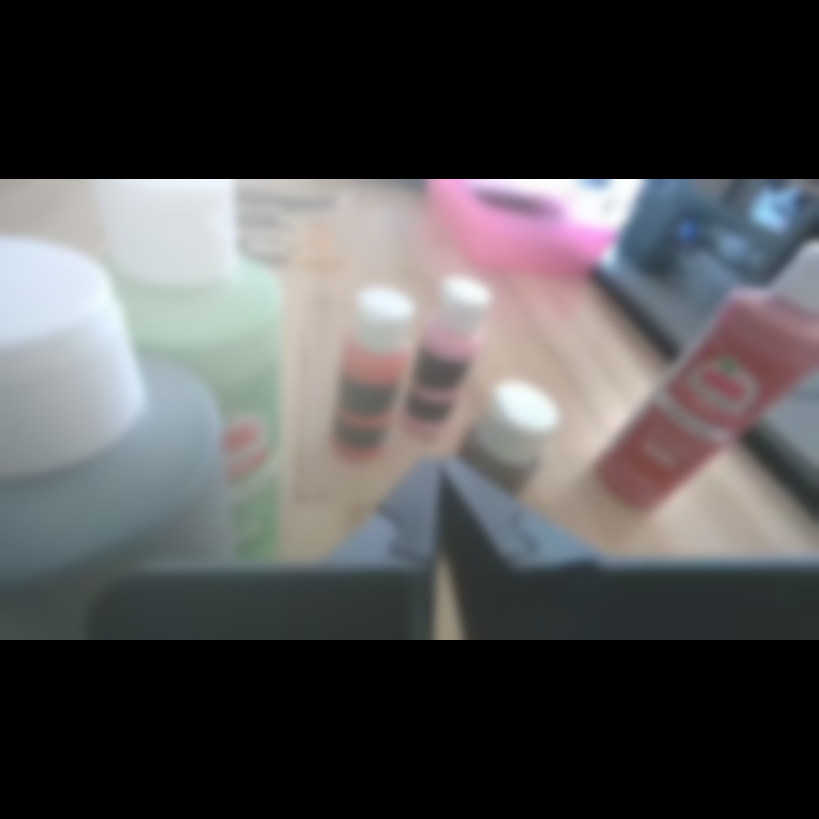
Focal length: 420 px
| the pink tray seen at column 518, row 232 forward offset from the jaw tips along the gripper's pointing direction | 0.401 m |
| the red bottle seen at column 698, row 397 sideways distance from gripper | right: 0.141 m |
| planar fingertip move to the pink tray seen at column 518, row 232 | right: 0.112 m / up: 0.074 m |
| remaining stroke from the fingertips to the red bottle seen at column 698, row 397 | 0.108 m |
